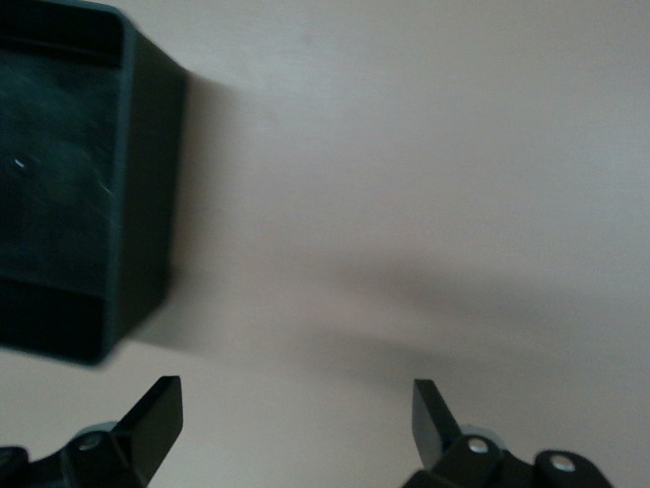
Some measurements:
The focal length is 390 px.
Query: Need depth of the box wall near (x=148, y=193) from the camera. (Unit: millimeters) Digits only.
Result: 291
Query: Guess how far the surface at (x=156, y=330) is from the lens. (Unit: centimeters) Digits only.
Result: 37.6
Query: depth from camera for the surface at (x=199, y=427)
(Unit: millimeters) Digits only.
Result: 388
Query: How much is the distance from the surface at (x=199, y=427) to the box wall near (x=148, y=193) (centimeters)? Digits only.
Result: 24.0
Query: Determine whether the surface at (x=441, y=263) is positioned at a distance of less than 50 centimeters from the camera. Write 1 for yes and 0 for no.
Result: 1
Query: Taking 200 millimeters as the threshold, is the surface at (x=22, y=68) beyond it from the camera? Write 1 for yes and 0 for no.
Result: 1
